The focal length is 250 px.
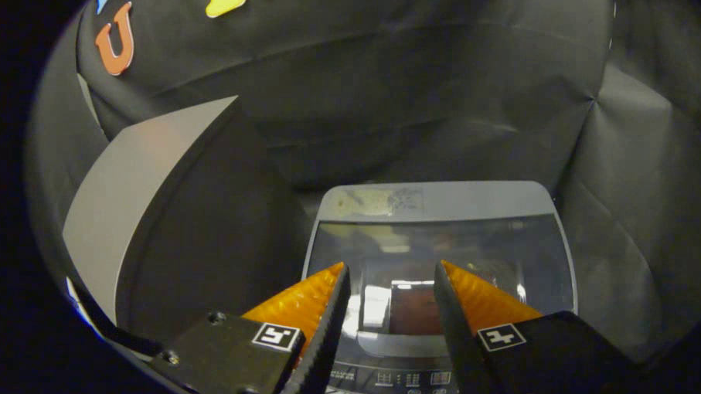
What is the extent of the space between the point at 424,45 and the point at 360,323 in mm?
625

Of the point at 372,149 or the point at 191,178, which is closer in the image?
the point at 191,178

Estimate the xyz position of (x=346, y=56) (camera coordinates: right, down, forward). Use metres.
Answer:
(-0.024, -0.363, 0.486)

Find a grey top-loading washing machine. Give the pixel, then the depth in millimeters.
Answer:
(437, 202), 309 millimeters

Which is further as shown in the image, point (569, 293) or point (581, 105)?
point (581, 105)

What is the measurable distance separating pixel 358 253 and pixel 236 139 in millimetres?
212

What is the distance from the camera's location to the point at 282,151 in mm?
787

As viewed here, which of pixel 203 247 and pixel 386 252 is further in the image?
pixel 386 252

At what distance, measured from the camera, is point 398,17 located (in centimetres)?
39.1

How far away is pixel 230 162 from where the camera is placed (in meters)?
0.25

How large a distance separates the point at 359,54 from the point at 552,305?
647 mm

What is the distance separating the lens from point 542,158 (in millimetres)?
576

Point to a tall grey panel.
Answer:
(128,197)

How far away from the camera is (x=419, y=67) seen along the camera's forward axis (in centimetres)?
51.0

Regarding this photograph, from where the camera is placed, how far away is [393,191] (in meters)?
0.33

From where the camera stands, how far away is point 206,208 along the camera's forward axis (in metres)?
0.21

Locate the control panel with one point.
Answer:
[402, 378]

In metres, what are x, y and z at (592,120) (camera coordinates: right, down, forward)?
(0.607, -0.208, 0.373)

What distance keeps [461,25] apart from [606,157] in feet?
1.73

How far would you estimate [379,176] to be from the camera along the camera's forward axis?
90.7 centimetres
